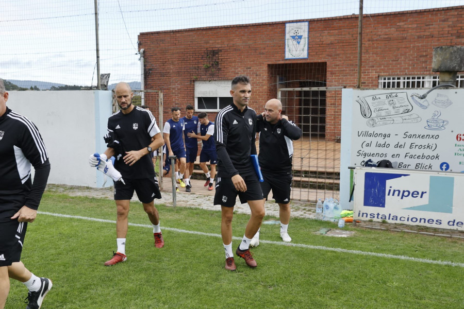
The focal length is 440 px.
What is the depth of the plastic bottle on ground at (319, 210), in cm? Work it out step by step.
Edges: (319, 198), (318, 219)
Physical size ≈ 37.8 cm
Size in the image = √((319 − 318)² + (219 − 198)²) = 21 px
Depth = focal length × physical size / size in the image = 440 × 37.8 / 21 = 792.0 cm
